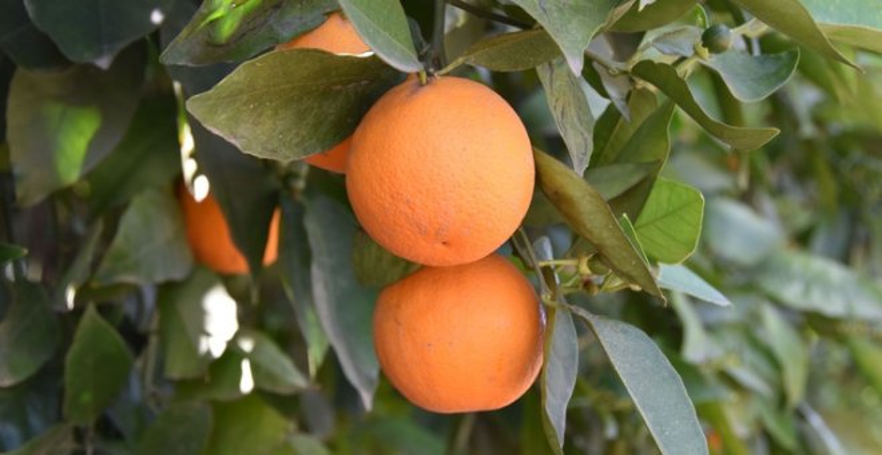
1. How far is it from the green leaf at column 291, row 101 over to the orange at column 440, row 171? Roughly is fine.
73 millimetres
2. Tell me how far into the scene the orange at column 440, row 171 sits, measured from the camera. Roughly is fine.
677 millimetres
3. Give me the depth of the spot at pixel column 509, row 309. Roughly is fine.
741 millimetres
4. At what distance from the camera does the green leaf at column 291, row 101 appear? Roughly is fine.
705 millimetres
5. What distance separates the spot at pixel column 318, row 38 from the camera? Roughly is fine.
739 millimetres
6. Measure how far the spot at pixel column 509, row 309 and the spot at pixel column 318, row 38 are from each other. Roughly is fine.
143 millimetres
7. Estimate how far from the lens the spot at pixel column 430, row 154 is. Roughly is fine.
678 millimetres
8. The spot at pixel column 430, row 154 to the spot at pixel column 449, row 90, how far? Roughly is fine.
31 millimetres
